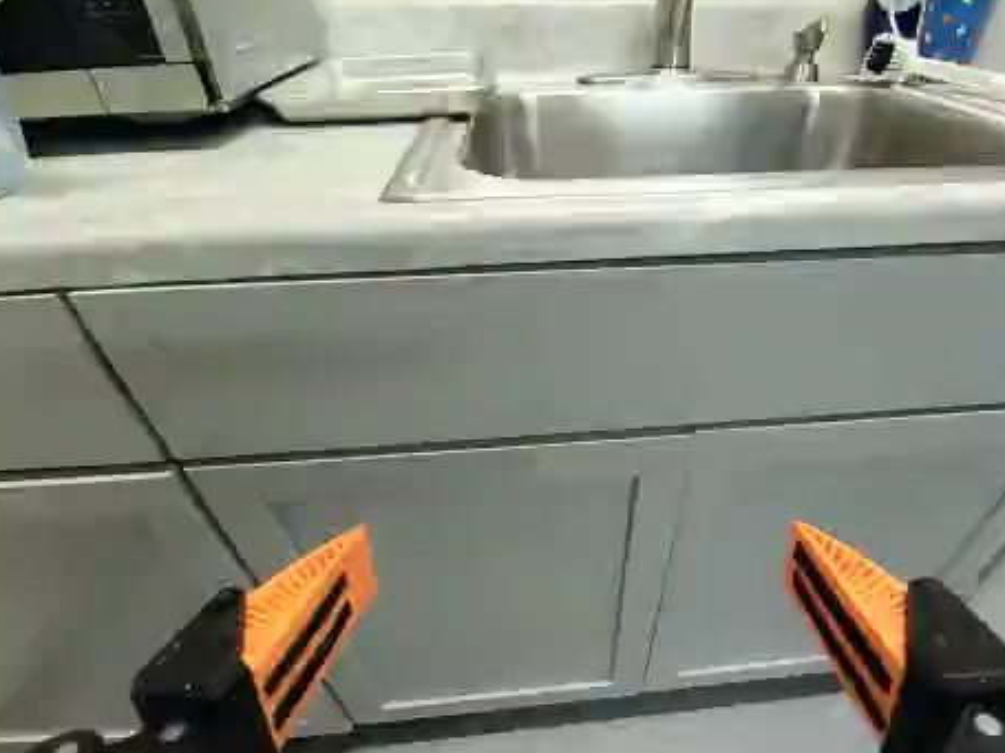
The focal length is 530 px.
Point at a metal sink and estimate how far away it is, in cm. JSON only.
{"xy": [730, 135], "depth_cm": 75.0}
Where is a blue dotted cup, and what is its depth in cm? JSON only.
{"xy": [957, 5], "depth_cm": 66.0}
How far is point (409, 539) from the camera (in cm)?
53.7
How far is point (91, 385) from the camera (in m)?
0.38
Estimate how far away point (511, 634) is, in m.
0.68
